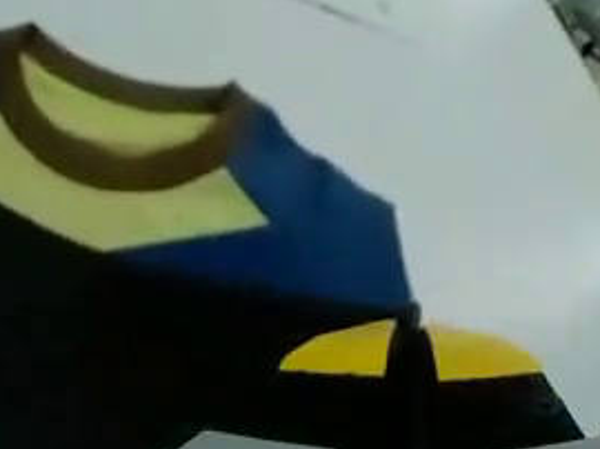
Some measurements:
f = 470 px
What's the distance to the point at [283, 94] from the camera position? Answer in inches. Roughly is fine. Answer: about 11 inches
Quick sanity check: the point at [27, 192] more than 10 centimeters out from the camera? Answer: yes
